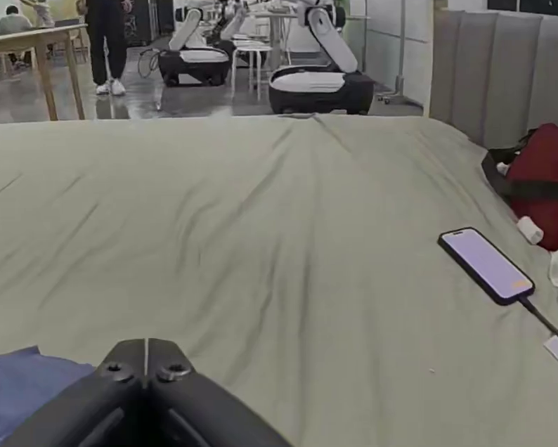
Query: Distance of the spot at pixel <187, 79> from the lens? Roughly is fine. Don't use digits.
Result: one hundred forty-seven inches
Query: Which one's further back, the spot at pixel <120, 209> or the spot at pixel <59, 283>?
Result: the spot at pixel <120, 209>
Query: Give me the depth of the spot at pixel <251, 131>. Roughly is fine. Don't use digits.
Result: forty-one inches
Query: Estimate the camera's range to the spot at pixel <456, 41>. Roughly is fine. Don't use digits.
Result: forty inches
Query: How far away from the viewer does the spot at pixel <2, 409> sit? Roughly is fine. Don't use digits.
Result: ten inches
Query: In this picture, how far from the camera is the spot at pixel <445, 275>? Roughly is fine. Don't use digits.
Result: twenty-one inches
Query: Please compute the straight-line distance between the spot at pixel <59, 283> and the spot at pixel <251, 131>. Roughly is fine. Don't use digits.
Result: twenty-eight inches
Query: What's the distance between the spot at pixel <2, 409> and the spot at pixel <120, 209>? Roughly is fine. Don't use digits.
Result: sixteen inches
